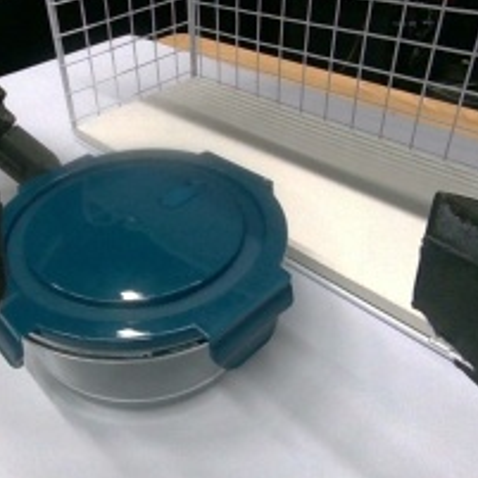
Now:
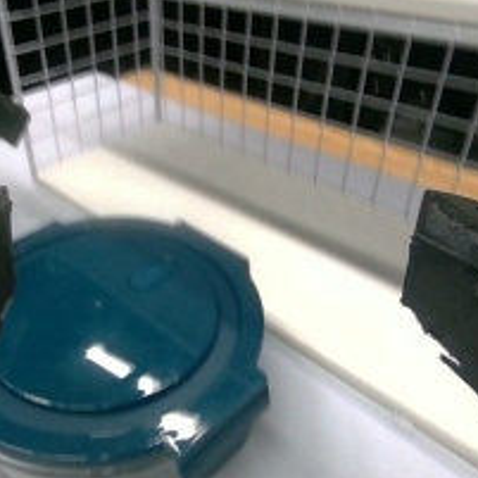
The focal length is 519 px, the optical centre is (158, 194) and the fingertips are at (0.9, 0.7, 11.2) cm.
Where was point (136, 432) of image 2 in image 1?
[168, 321]
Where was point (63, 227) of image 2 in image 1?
[96, 158]
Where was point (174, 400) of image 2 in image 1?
[202, 295]
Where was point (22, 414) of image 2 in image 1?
[66, 307]
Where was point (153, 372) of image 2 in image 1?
[182, 274]
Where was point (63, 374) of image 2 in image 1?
[98, 277]
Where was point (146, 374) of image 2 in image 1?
[175, 276]
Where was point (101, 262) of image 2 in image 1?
[131, 187]
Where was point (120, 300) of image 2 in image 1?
[148, 218]
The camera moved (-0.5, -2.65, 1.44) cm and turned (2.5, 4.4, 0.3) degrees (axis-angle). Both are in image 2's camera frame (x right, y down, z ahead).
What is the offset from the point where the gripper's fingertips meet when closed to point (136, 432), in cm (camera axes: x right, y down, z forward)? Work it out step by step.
Same point in image 1: (168, 321)
Lens distortion: small
Corrected for the turn = (168, 321) rotated by (-2.5, -4.4, -0.3) degrees = (129, 346)
Parallax in y = 346 - 432 = -86 px
Pixels from centre = 346 - 194 = 152 px
Depth = (focal length · move down - pixels from centre · move ahead) / parallax = (519 · (-2.65) - 152 · 1.44) / (-86) = (-1375.35 - 218.88) / (-86) = -1594.23 / (-86) = 18.5 cm
Right of the camera = (x - centre x) · depth / focal length = (136 - 158) · 18.5 / 519 = -0.8 cm
Down from the camera = (y - centre y) · depth / focal length = (432 - 194) · 18.5 / 519 = 8.5 cm
Offset = (right, down, depth) - fingertips = (-0.8, 8.5, 18.5) - (0.9, 0.7, 11.2) = (-1.7, 7.8, 7.3) cm
Between the fingers? no
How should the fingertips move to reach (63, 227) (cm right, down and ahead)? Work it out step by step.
Same point in image 1: (96, 158)
Lens distortion: small
Corrected for the turn = (96, 158) rotated by (-2.5, -4.4, -0.3) degrees = (55, 181)
Parallax in y = 181 - 227 = -46 px
Pixels from centre = 181 - 194 = -13 px
Depth = (focal length · move down - pixels from centre · move ahead) / parallax = (519 · (-2.65) - (-13) · 1.44) / (-46) = (-1375.35 - (-18.72)) / (-46) = -1356.63 / (-46) = 29.5 cm
Right of the camera = (x - centre x) · depth / focal length = (63 - 158) · 29.5 / 519 = -5.4 cm
Down from the camera = (y - centre y) · depth / focal length = (227 - 194) · 29.5 / 519 = 1.9 cm
Offset = (right, down, depth) - fingertips = (-5.4, 1.9, 29.5) - (0.9, 0.7, 11.2) = (-6.3, 1.2, 18.3) cm
Between the fingers? no
